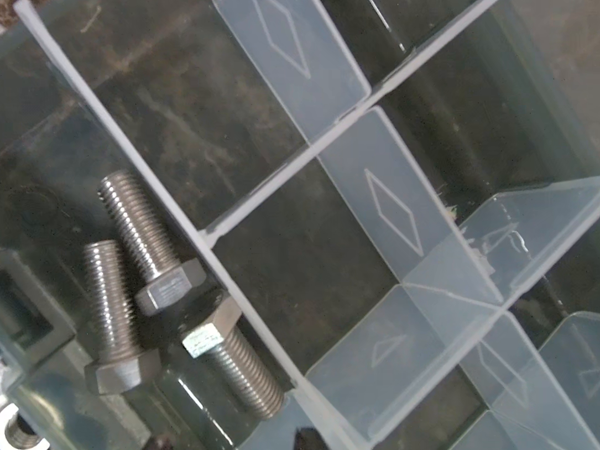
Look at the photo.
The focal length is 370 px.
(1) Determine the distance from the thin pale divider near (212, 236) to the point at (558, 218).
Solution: 121 mm
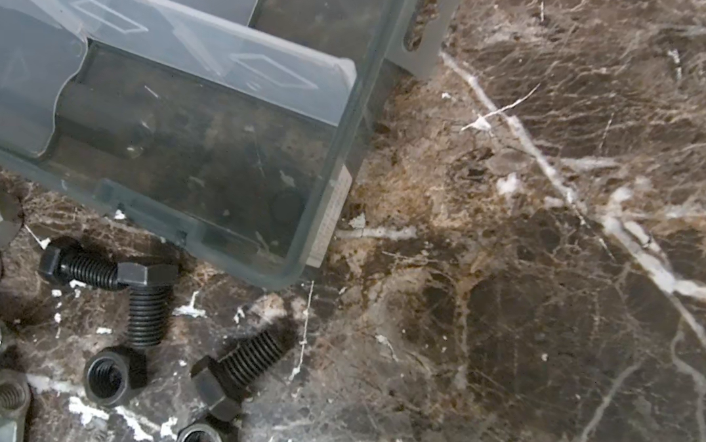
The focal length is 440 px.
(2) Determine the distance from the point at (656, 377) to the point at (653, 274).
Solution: 35 mm
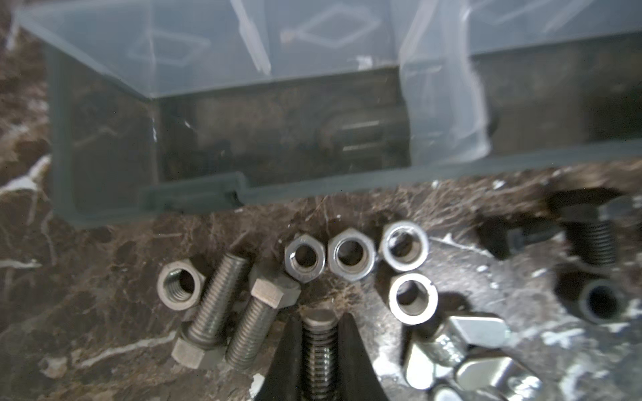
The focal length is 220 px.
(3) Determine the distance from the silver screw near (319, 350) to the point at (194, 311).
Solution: 92 mm
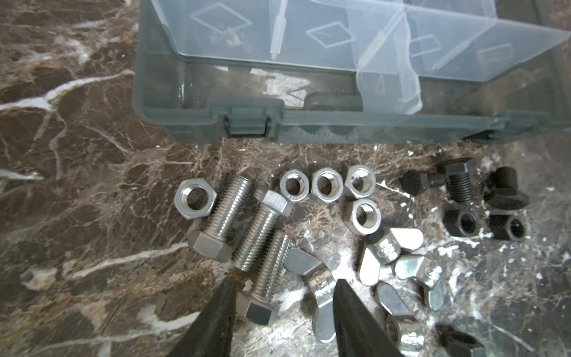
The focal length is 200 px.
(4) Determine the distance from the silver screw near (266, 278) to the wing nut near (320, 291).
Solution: 35 mm
